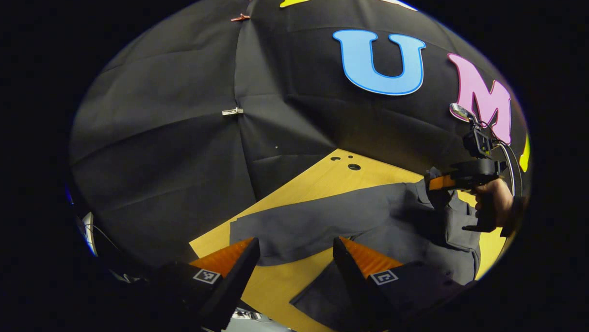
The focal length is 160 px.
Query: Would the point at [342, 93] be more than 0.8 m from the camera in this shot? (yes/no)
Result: No
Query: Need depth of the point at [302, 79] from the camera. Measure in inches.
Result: 23.1 in.
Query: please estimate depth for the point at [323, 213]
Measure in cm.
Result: Depth: 37.4 cm.
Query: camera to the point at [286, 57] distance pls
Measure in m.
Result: Around 0.549 m.
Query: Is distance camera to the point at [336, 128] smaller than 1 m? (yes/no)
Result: Yes
